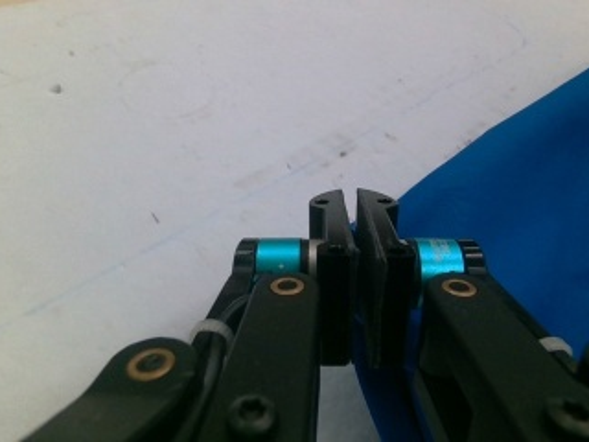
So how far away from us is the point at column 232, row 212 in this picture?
174mm or so.
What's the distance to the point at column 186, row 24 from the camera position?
Roughly 262mm.
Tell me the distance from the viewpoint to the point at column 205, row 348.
That's 65mm.
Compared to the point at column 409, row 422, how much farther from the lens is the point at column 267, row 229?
Just about 75mm.
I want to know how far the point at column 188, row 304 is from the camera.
Estimated at 147mm.
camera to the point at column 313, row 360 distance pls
It's 58mm away.
